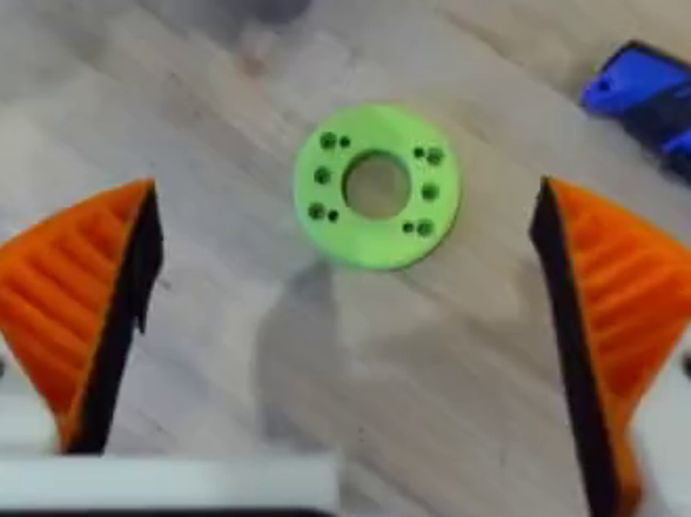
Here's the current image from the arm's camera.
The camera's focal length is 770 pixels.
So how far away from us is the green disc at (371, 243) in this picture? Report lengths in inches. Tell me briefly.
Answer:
The green disc at (371, 243) lies at roughly 16 inches from the camera.
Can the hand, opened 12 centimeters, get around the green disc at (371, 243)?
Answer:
Yep
